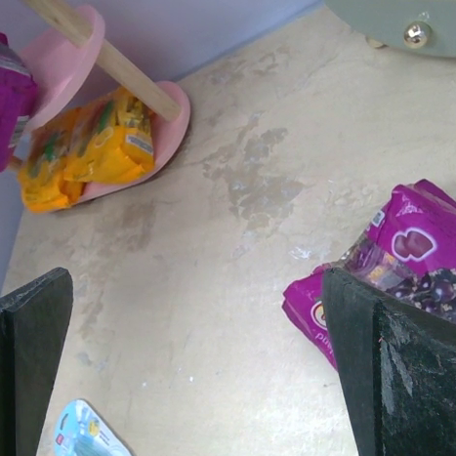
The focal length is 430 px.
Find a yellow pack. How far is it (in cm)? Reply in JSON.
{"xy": [111, 145], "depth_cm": 55.5}
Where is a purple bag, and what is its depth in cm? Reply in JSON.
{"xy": [430, 255], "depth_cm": 28.1}
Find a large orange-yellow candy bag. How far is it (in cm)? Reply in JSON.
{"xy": [51, 192], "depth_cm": 67.8}
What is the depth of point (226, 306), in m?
0.47
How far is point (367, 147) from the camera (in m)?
0.44
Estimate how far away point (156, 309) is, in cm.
53.7
